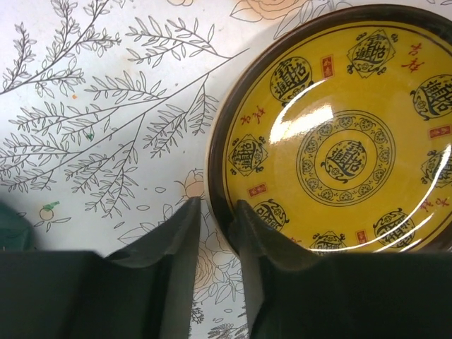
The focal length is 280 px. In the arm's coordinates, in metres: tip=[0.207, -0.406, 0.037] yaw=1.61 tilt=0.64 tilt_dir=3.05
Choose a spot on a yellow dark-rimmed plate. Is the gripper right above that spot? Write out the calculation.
Yellow dark-rimmed plate: at (332, 139)
Going straight down, the gripper lands at: (217, 205)
Offset right in the image ~ 0.062 m
Offset up in the image ~ 0.035 m
Image right, in the arm's axes = (cos(yaw), sin(yaw)) = (cos(1.61), sin(1.61)) = (-0.039, 0.999)
Image up, in the arm's axes = (-sin(yaw), cos(yaw)) = (-0.999, -0.039)
Move = offset right * image right + offset up * image up = 0.062 * (-0.039, 0.999) + 0.035 * (-0.999, -0.039) = (-0.037, 0.061) m
Target = tip + move = (0.207, -0.406) + (-0.037, 0.061) = (0.170, -0.345) m
Length of the move = sqrt((-0.037)**2 + 0.061**2) = 0.071 m
Lined up (within 0.02 m)? 0.071 >= 0.02, so no
